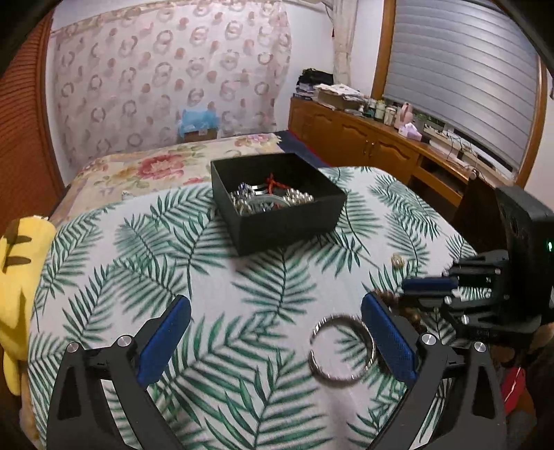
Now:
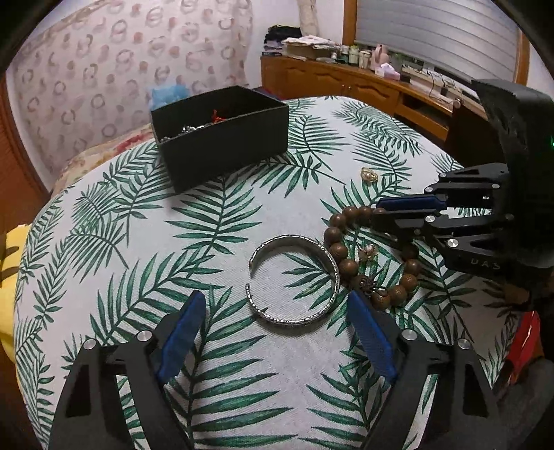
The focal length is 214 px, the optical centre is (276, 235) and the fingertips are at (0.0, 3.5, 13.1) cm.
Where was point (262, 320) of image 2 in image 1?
[318, 376]
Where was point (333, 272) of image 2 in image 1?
[370, 342]
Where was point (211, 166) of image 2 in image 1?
[275, 238]
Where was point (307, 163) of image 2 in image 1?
[351, 245]
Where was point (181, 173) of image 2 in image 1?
[250, 242]
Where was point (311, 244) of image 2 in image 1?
[356, 322]
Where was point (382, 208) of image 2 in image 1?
[408, 289]
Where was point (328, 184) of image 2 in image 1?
[367, 268]
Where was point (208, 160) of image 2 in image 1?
[275, 234]
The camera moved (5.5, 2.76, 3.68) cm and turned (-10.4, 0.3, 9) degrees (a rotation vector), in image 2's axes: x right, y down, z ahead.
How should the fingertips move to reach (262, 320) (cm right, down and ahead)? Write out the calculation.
Same point in image 1: (318, 376)
Lens distortion: too large to triangulate
Depth ~ 11.8 cm
Right of the camera ~ -0.8 cm
Down from the camera ~ 5.0 cm
From the fingertips = (right, down, depth) - fingertips = (-0.8, 5.0, 11.8) - (0.0, 3.5, 13.1) = (-0.8, 1.5, -1.3) cm
Is that point where the fingertips would close? maybe
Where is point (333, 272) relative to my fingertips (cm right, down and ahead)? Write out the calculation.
Same point in image 1: (370, 342)
Lens distortion: too large to triangulate
Depth ~ 13.0 cm
Right of the camera = (x - centre x) * depth / focal length = (333 - 276) * 13.0 / 214 = 3.5 cm
Down from the camera = (y - centre y) * depth / focal length = (272 - 235) * 13.0 / 214 = 2.2 cm
From the fingertips = (right, down, depth) - fingertips = (3.5, 2.2, 13.0) - (0.0, 3.5, 13.1) = (3.5, -1.3, -0.1) cm
Is that point where the fingertips would close? maybe
